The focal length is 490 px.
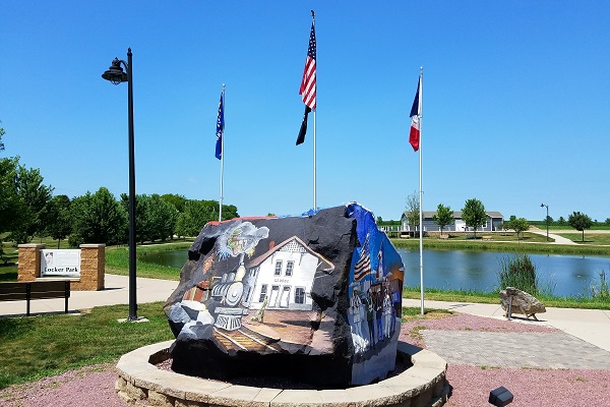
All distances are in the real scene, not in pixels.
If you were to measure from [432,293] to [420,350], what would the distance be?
11.4 meters

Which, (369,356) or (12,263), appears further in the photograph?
(12,263)

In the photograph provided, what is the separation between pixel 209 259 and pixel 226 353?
4.80ft

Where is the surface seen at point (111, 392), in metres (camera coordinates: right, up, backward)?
(-2.36, -2.30, -5.96)

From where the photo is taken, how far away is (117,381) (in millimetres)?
5984

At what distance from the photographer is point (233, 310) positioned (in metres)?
5.69

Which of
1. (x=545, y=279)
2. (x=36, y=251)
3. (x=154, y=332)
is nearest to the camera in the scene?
(x=154, y=332)

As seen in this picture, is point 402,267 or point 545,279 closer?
point 402,267

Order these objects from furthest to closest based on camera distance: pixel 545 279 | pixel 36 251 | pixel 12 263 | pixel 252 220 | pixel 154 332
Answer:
1. pixel 12 263
2. pixel 545 279
3. pixel 36 251
4. pixel 154 332
5. pixel 252 220

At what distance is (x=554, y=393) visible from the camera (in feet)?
21.0

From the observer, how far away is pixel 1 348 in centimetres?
848

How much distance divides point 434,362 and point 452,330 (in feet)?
16.2

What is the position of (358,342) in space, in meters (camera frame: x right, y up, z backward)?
(0.60, -1.55, -5.46)

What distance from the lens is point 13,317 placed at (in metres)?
11.3

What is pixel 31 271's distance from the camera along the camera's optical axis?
1788cm

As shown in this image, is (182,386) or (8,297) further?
(8,297)

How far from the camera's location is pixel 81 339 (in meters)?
9.20

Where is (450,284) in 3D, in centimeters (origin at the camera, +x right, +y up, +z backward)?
(709, -393, -2375)

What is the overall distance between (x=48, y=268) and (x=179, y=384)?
15005mm

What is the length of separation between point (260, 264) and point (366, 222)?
4.56ft

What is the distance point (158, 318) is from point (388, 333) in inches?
266

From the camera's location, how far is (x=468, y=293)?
19.0 m

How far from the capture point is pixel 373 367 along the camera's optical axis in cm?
591
